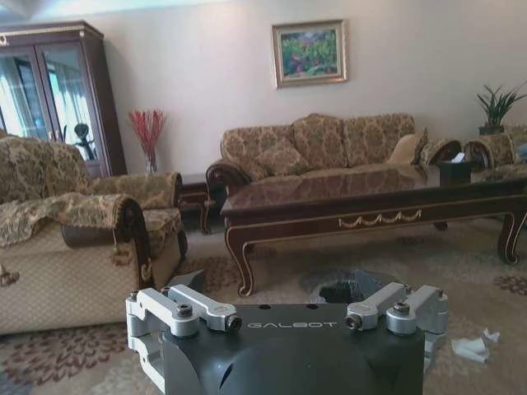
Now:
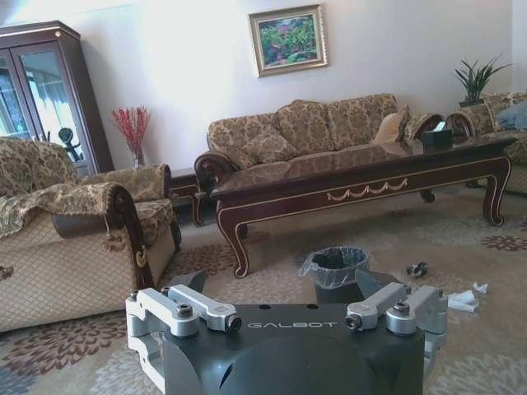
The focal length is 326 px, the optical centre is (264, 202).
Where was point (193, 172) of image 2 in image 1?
[204, 180]
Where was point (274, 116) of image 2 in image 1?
[289, 128]
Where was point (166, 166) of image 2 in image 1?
[178, 175]
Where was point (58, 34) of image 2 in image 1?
[82, 33]
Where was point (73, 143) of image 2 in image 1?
[88, 139]
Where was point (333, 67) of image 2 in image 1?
[352, 83]
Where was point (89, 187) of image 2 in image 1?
[100, 198]
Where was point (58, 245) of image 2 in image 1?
[65, 253]
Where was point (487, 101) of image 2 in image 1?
[508, 132]
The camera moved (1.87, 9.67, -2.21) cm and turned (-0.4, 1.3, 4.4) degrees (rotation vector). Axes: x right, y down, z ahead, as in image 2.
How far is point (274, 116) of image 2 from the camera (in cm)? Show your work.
Match in image 1: (289, 128)
Lens distortion: small
Corrected for the turn = (289, 128) rotated by (0.4, -1.3, -4.4) degrees = (276, 124)
Disparity in y = 124 - 116 = 8 px, too small to triangulate
Depth by eye ≈ 343.6 cm
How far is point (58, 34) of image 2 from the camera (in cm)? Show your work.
Match in image 1: (82, 33)
Lens distortion: small
Corrected for the turn = (82, 33) rotated by (0.4, -1.3, -4.4) degrees = (59, 43)
Disparity in y = 43 - 34 = 9 px, too small to triangulate
Depth by eye ≈ 294.8 cm
